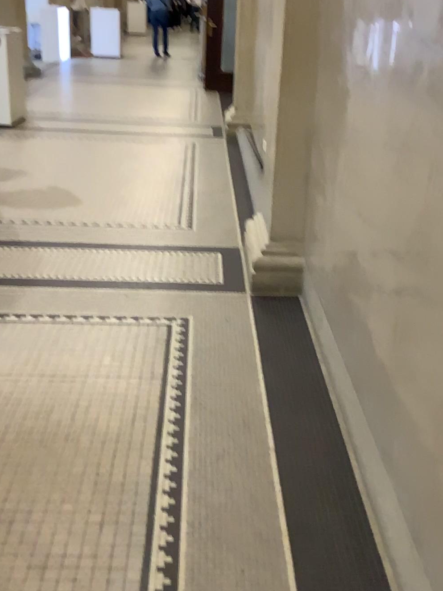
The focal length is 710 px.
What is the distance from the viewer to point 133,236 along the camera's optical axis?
14.8 ft

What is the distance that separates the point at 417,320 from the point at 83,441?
1.32 m

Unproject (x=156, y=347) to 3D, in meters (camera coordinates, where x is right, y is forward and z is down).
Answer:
(-0.29, 3.25, 0.23)

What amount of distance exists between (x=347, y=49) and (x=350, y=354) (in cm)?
111

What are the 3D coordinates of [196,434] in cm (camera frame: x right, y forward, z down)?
(-9, 264, 50)

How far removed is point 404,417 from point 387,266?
0.43 m

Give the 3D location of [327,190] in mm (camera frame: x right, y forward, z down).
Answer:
(429, 2863, -425)

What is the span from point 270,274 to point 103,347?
1053 millimetres

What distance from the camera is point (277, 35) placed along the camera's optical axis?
340 cm

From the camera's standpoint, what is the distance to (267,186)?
3.73 meters

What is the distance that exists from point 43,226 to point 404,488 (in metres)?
3.35

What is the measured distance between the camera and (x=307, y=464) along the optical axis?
97.9 inches

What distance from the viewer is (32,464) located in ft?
7.97

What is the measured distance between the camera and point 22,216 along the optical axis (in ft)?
15.9

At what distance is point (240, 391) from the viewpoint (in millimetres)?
2930

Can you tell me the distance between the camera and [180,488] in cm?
237

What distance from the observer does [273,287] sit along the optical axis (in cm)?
382
